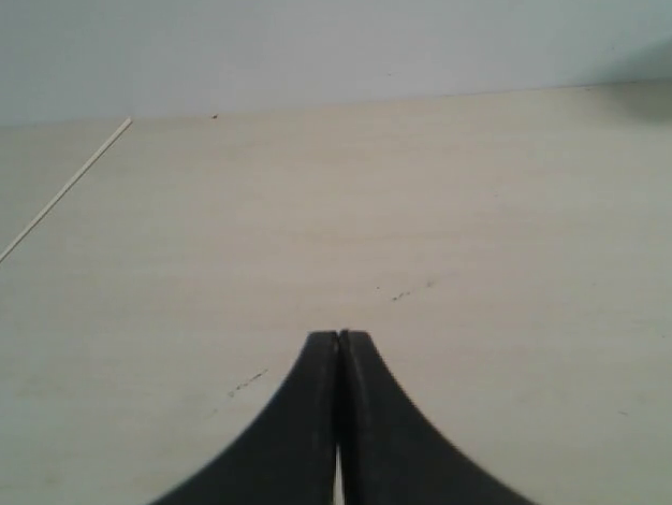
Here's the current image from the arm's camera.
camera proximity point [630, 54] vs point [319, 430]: point [319, 430]
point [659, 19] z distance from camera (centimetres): 57.8
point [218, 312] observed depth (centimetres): 39.3
